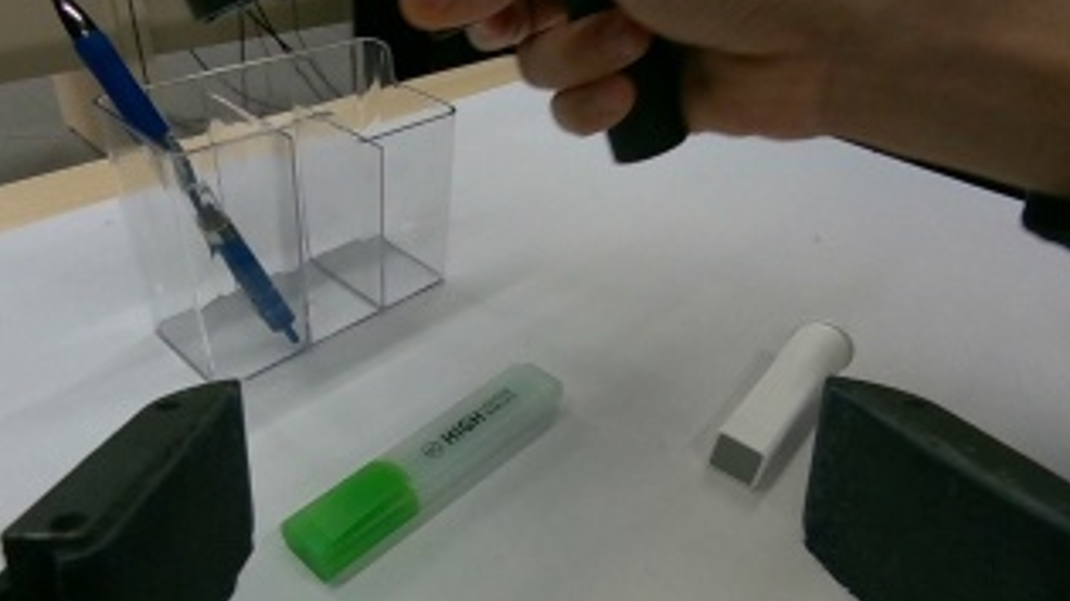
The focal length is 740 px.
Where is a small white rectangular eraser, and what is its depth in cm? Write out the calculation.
Location: (813, 358)
Endpoints: (758, 384), (801, 416)
Size in the image = sqrt((801 - 758)^2 + (416 - 384)^2) = 54 px
True size ≈ 2.0 cm
Depth = focal length * true size / size in the image = 740 * 2.0 / 54 = 27.4 cm
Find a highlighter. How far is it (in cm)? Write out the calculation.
Location: (405, 487)
Endpoints: (407, 440), (449, 501)
Size in the image = sqrt((449 - 407)^2 + (501 - 440)^2) = 74 px
True size ≈ 2.6 cm
Depth = focal length * true size / size in the image = 740 * 2.6 / 74 = 26.0 cm
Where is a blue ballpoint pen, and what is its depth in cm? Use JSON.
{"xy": [93, 49], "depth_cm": 24.8}
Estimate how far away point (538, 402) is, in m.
0.283
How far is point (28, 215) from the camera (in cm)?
43.1
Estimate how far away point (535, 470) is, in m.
0.273
